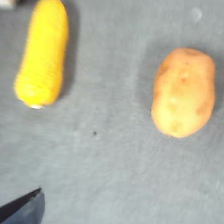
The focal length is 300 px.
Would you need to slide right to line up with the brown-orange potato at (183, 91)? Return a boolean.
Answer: true
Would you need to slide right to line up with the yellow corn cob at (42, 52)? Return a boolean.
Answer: false
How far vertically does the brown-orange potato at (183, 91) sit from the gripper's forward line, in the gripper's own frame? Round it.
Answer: 1 cm up
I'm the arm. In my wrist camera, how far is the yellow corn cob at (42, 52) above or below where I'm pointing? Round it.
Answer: 4 cm up
